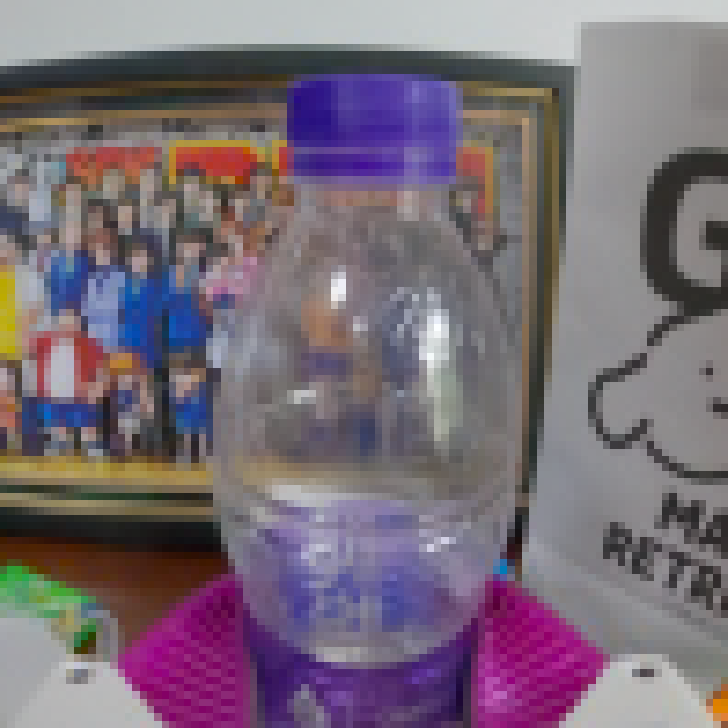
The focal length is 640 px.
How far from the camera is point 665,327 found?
28.5 centimetres

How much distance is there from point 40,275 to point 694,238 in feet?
1.335

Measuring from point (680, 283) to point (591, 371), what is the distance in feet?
0.228

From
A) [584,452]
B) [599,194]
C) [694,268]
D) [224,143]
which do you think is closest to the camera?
[694,268]

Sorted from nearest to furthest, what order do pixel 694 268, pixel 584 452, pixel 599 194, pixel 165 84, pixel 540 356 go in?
pixel 694 268
pixel 599 194
pixel 584 452
pixel 165 84
pixel 540 356

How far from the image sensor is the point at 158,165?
1.349ft

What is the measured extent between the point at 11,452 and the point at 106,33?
1.064ft

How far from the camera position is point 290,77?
0.392m

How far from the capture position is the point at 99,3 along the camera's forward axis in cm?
40.6

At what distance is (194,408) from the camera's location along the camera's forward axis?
430 mm

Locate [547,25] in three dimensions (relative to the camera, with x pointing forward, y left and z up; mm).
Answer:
(436, -144, 261)

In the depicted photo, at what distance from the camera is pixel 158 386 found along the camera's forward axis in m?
0.425

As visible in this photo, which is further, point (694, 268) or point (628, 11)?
point (628, 11)

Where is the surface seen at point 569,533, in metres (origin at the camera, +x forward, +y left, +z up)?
(0.346, -0.117, -0.098)

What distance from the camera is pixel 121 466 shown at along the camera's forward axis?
43.2 centimetres

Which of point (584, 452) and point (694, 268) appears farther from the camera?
point (584, 452)

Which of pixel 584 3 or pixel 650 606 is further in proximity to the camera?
pixel 584 3

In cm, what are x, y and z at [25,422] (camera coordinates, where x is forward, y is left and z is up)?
(42.1, 24.5, -4.6)

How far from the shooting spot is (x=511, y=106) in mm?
416

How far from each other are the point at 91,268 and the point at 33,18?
8.54 inches

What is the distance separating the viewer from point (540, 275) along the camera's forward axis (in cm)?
43.5

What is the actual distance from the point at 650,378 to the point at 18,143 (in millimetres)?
440

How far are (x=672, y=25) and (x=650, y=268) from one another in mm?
120
